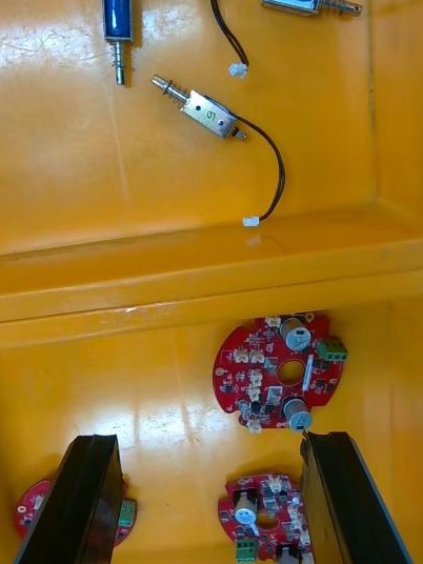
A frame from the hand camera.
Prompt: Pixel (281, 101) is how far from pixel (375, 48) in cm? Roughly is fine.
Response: 6

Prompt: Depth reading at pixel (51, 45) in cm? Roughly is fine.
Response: 22

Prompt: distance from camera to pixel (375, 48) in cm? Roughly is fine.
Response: 22

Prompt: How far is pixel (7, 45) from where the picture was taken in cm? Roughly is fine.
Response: 22

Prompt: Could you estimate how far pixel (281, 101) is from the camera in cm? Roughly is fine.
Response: 23

